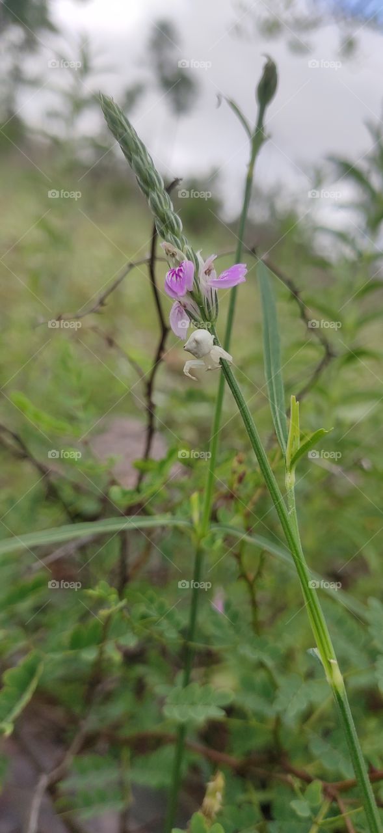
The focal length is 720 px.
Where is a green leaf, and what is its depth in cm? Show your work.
Pixel: (273, 357)
Endpoints: (261, 262), (285, 454)
Apparent size = √((285 - 261)² + (454 - 262)²) = 193 px
Physical size ≈ 4.0 cm
Distance from the camera = focal length × physical size / apparent size = 720 × 4.0 / 193 = 14.9 cm
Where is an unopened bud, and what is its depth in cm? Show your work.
Pixel: (267, 83)
Endpoints: (263, 107), (270, 58)
Apparent size = √((270 - 263)² + (107 - 58)²) = 49 px
Physical size ≈ 1.2 cm
Distance from the camera = focal length × physical size / apparent size = 720 × 1.2 / 49 = 17.6 cm
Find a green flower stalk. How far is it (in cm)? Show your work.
Pixel: (146, 177)
Endpoints: (101, 94), (196, 265)
Apparent size = √((196 - 101)² + (265 - 94)²) = 196 px
Physical size ≈ 3.6 cm
Distance from the camera = focal length × physical size / apparent size = 720 × 3.6 / 196 = 13.2 cm
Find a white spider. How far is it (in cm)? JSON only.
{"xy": [204, 353], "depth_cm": 13.1}
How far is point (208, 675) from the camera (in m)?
0.247
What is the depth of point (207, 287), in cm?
13.8
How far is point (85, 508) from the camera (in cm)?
25.0
